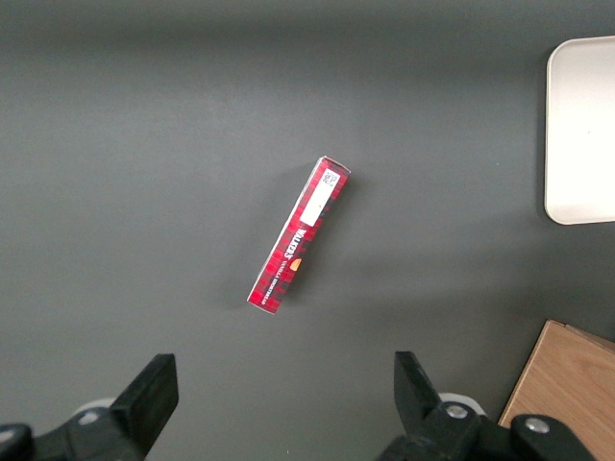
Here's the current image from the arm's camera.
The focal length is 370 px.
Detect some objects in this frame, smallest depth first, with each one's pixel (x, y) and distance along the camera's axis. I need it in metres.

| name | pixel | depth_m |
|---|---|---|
| red plaid Walkers box | [328, 177] | 0.473 |
| brown wooden box | [569, 375] | 0.520 |
| white plastic tray | [579, 178] | 0.557 |

